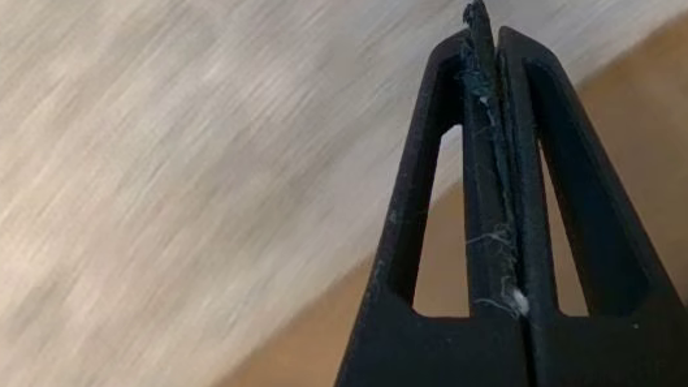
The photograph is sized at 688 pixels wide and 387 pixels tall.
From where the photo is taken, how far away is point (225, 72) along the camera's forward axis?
0.358 metres

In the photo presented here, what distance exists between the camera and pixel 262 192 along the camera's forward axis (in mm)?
402

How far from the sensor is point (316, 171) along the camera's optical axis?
403mm

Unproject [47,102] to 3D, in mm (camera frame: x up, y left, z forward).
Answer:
(37, 118, 345)

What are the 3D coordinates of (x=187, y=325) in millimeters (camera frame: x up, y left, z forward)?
(-65, 77, 440)

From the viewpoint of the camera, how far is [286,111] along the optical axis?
378mm

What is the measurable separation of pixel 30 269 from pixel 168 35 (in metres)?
0.129

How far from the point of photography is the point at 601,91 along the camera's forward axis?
1.417 ft

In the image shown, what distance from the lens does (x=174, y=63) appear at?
34.9cm

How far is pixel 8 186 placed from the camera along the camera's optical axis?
1.193 ft

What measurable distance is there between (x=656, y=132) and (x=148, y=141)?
0.276 meters

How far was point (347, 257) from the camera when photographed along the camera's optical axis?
44.1 cm

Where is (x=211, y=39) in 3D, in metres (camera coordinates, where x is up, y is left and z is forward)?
(0.063, 0.054, 0.347)

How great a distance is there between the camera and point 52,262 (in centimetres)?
39.3
